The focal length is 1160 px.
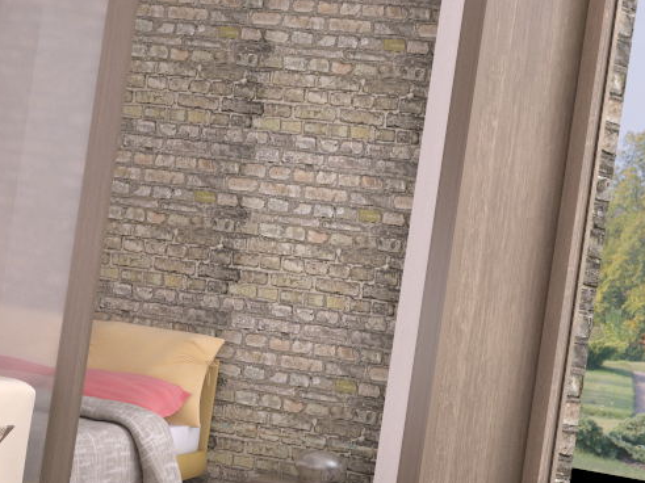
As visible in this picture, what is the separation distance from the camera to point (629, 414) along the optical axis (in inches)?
133

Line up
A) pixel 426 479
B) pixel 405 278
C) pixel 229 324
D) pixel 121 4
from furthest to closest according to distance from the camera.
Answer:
pixel 229 324
pixel 121 4
pixel 405 278
pixel 426 479

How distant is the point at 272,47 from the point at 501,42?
3.48m

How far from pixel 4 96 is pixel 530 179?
1.89 metres

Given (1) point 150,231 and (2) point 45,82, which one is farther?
(1) point 150,231

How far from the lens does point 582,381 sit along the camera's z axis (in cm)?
357

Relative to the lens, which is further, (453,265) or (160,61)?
(160,61)

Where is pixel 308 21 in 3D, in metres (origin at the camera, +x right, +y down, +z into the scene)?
(-0.09, -1.29, 7.01)

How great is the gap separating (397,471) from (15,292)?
1.51 m

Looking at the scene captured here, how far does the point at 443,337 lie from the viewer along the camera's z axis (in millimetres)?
3580

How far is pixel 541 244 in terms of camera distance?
3768 mm

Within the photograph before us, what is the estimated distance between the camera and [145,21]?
7.19 metres

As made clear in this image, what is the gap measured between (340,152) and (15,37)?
2921 mm

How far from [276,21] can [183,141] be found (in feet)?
2.95

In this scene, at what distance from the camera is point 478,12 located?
369 centimetres

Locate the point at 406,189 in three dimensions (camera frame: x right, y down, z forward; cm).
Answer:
(48, -29, 679)

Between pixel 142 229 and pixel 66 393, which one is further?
pixel 142 229

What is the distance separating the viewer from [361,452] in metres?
6.65

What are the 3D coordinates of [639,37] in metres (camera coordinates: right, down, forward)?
(0.95, -0.61, 3.64)

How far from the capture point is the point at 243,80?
7.04 meters

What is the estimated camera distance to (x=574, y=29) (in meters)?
3.84

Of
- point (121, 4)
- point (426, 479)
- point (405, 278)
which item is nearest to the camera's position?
point (426, 479)

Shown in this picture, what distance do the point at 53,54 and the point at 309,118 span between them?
9.44 ft
